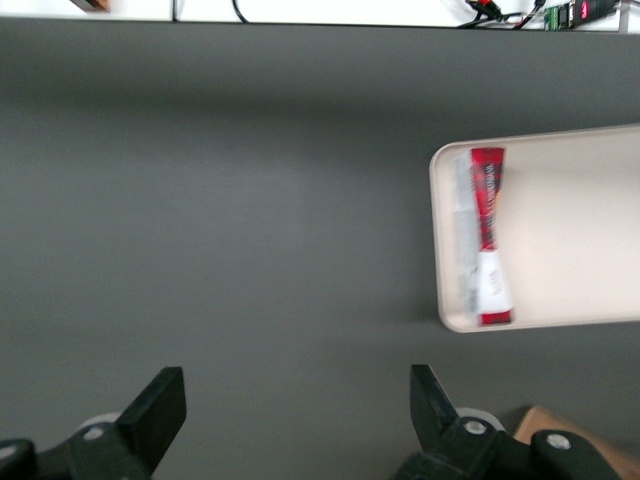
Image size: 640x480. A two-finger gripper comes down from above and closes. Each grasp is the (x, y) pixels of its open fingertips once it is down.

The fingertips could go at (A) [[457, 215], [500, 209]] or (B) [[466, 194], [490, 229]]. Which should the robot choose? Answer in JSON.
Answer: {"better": "A", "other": "finger_hits_object"}

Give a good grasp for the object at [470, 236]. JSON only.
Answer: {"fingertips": [[453, 229], [504, 243]]}

